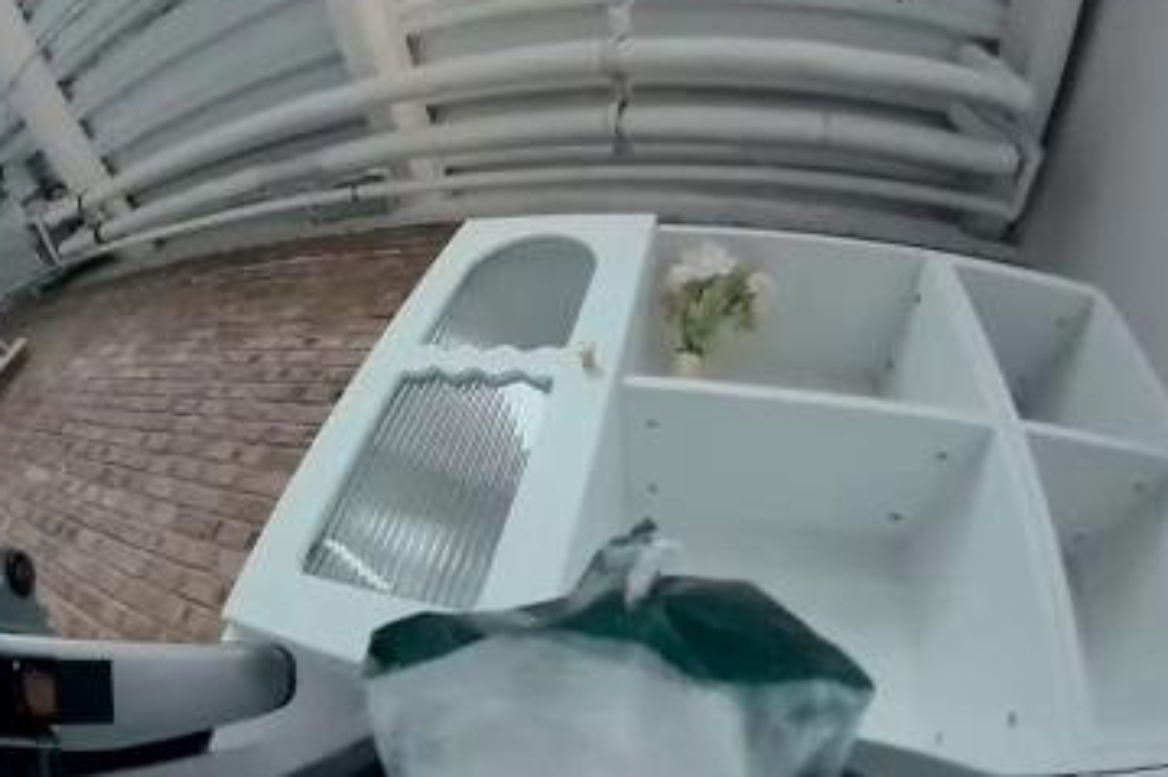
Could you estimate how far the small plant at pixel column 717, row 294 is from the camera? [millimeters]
637

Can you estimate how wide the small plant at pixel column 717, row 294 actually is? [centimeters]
13.9

